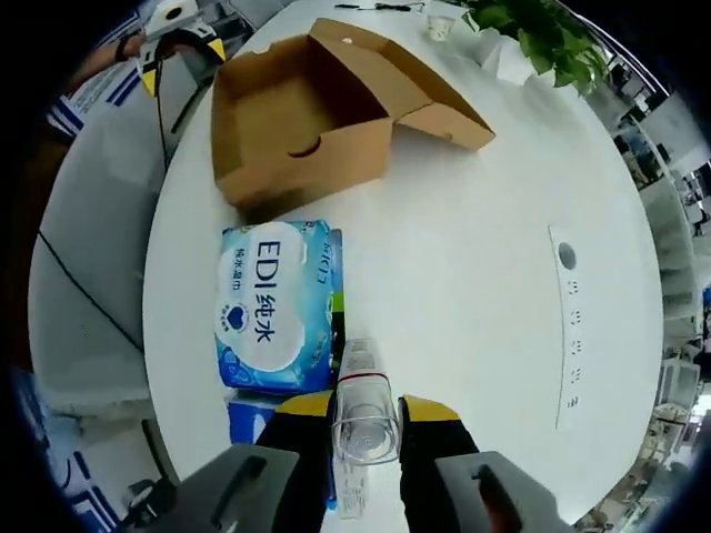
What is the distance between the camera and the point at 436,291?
225mm

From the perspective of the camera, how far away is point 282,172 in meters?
0.168

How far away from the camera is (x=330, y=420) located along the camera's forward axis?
0.078 m

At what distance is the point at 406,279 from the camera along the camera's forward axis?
22.6cm

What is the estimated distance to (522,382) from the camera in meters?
0.213

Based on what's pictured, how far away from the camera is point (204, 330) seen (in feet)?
0.690

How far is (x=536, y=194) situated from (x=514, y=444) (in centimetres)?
33.8

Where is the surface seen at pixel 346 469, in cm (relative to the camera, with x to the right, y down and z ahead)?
(-1.6, 14.0, 13.9)

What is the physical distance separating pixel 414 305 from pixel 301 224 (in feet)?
0.419

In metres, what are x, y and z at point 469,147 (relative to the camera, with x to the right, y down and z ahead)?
(0.124, -0.170, 0.229)

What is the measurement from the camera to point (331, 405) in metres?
0.090

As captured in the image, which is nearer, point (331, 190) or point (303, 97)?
point (331, 190)

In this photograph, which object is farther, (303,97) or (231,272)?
(303,97)

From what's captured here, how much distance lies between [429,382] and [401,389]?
0.093 feet

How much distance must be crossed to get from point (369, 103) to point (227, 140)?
16.3 centimetres

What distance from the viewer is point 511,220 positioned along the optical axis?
0.241m

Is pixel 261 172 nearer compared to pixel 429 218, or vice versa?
pixel 261 172

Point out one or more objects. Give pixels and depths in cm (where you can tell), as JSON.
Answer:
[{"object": "clear plastic bottle", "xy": [361, 378]}, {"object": "box", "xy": [299, 116], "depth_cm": 25.1}, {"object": "tissue pack", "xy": [276, 304], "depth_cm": 15.3}, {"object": "round table", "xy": [477, 222], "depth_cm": 23.8}, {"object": "power socket strip", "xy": [569, 329]}]
